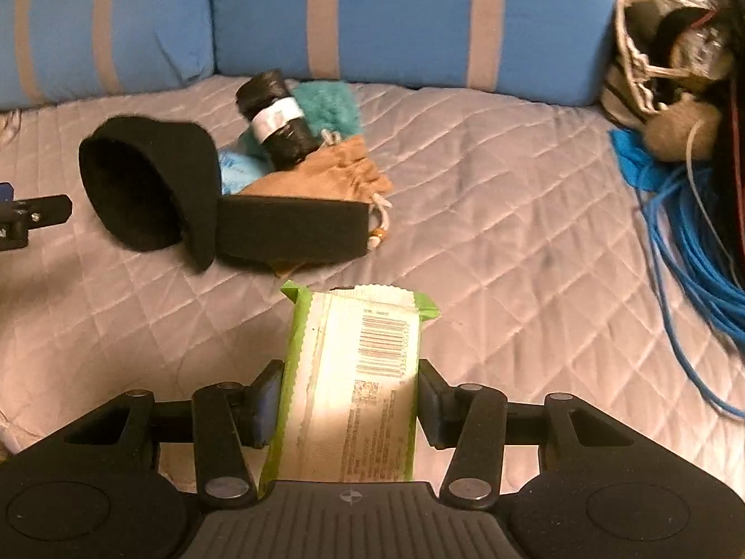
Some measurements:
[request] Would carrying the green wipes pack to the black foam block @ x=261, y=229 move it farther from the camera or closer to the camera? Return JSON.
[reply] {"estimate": "farther"}
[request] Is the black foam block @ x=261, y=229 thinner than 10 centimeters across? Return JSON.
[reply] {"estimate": true}
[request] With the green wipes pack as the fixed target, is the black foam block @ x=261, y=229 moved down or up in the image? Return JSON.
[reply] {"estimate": "down"}
